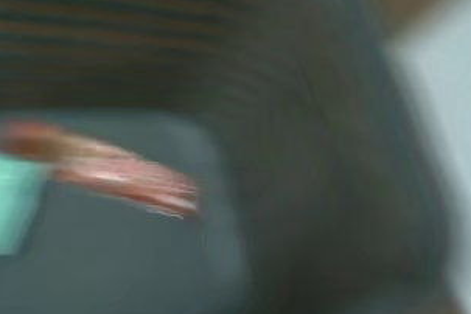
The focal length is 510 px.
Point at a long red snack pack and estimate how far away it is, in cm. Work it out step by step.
Position in the image: (97, 165)
Edges: (5, 135), (196, 199)
Span in the image = √((196 - 5)² + (199 - 135)²) = 201 px
Real span ≈ 18.0 cm
Depth = focal length × real span / span in the image = 510 × 18.0 / 201 = 45.7 cm
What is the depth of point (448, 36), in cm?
72.4
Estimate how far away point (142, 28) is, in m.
0.416
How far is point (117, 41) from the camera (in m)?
0.420
